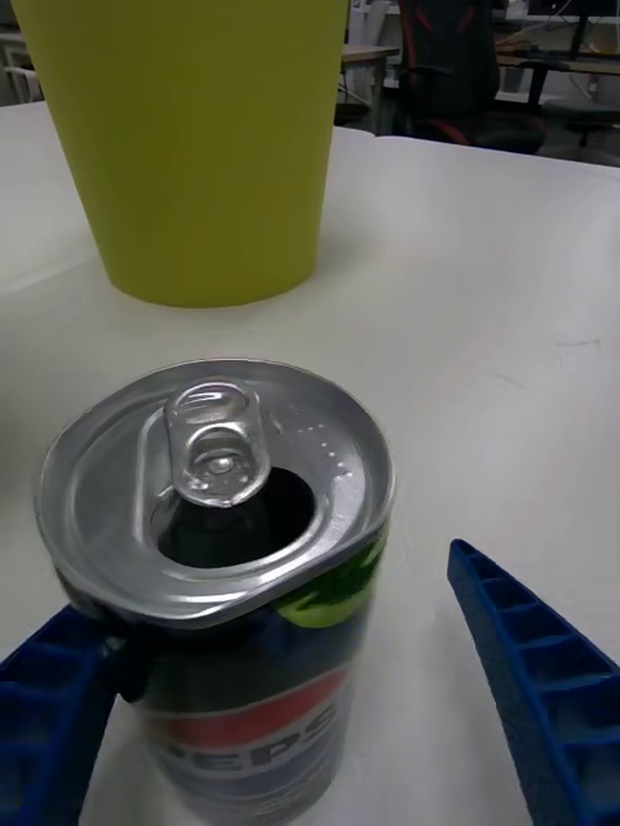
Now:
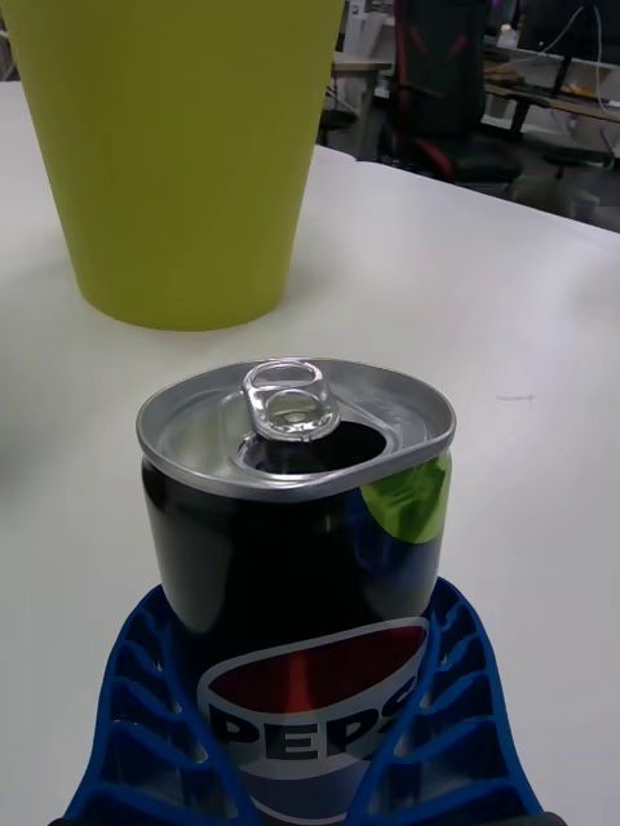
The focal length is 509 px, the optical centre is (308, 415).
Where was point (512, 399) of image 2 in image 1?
[573, 345]
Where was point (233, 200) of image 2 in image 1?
[254, 159]
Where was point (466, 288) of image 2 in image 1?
[507, 242]
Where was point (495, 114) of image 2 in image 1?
[510, 88]
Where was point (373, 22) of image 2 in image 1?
[376, 12]
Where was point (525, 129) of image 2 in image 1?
[543, 100]
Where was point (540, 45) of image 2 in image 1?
[553, 8]
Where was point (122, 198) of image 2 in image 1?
[140, 169]
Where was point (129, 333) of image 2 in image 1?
[160, 315]
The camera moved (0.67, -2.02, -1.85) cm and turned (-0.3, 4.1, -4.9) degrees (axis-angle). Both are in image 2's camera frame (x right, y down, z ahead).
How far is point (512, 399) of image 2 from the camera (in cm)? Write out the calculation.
Match in image 1: (573, 345)
Lens distortion: small
With the camera's turn undone = (573, 345) rotated by (0.3, -4.1, 4.9) degrees = (533, 365)
Shift in y = 365 - 399 = -34 px
Pixels from centre = 365 - 415 = -50 px
Depth = (focal length * move down - pixels from centre * move ahead) / shift = (509 * (-2.02) - (-50) * (-1.85)) / (-34) = (-1028.18 - 92.5) / (-34) = -1120.68 / (-34) = 33.0 cm
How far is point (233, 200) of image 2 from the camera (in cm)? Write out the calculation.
Match in image 1: (254, 159)
Lens distortion: small
With the camera's turn undone = (254, 159) rotated by (0.3, -4.1, 4.9) degrees = (239, 148)
Shift in y = 148 - 200 = -52 px
Pixels from centre = 148 - 415 = -267 px
Depth = (focal length * move down - pixels from centre * move ahead) / shift = (509 * (-2.02) - (-267) * (-1.85)) / (-52) = (-1028.18 - 493.95) / (-52) = -1522.13 / (-52) = 29.3 cm
